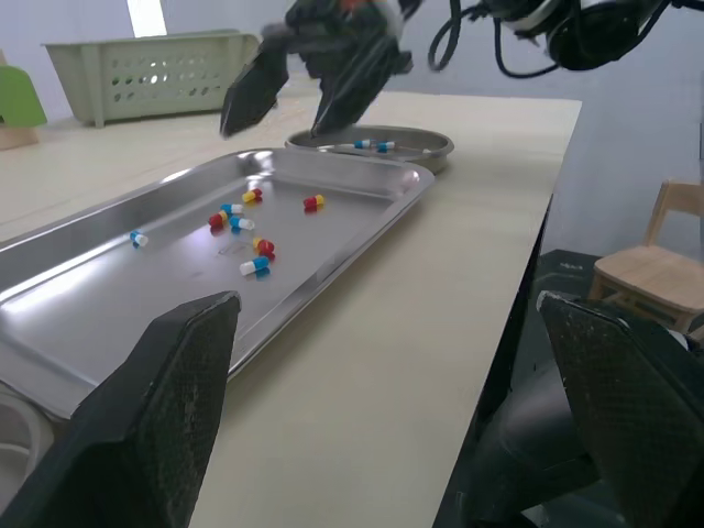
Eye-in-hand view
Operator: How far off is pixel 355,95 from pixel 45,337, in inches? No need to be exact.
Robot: about 8 inches
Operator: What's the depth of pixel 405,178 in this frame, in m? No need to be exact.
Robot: about 0.36 meters
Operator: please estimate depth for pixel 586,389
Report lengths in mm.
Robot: about 84 millimeters
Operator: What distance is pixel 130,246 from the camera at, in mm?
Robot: about 306 millimeters
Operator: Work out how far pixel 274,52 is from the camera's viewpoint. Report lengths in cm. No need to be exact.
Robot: about 27 centimeters
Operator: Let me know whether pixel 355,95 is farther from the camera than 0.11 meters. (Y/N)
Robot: Y
